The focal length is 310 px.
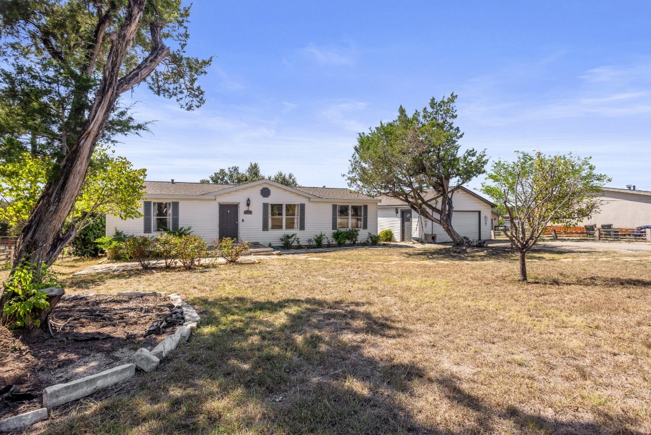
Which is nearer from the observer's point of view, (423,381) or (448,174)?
(423,381)

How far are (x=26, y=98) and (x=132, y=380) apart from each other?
4552 mm

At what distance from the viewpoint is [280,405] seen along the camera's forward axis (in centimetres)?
264

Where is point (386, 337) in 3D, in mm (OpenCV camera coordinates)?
(812, 1604, 4199)

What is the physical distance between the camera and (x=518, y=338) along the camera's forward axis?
4.11 meters

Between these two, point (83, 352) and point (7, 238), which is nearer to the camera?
point (83, 352)

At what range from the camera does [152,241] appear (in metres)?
12.1

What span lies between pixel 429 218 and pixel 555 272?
7.79 meters

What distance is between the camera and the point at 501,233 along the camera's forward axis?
27.1 metres

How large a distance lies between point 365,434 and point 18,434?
2.51m

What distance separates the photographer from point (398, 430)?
2.31 meters

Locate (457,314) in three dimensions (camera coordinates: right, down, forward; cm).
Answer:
(218, 160, 517)

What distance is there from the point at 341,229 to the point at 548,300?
1283 cm

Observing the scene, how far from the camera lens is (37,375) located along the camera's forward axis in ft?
9.97

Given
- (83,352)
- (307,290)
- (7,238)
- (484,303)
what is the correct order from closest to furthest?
(83,352) → (484,303) → (307,290) → (7,238)

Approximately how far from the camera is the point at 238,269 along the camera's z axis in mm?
9883

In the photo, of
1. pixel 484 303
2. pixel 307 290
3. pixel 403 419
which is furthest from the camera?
pixel 307 290

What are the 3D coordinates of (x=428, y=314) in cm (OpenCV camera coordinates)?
(170, 160, 518)

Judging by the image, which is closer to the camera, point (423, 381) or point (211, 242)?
point (423, 381)

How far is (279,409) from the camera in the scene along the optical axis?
258 centimetres

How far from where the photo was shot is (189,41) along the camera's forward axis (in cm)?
738

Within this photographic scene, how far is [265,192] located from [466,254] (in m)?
10.3

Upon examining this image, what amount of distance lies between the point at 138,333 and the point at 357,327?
2991 mm
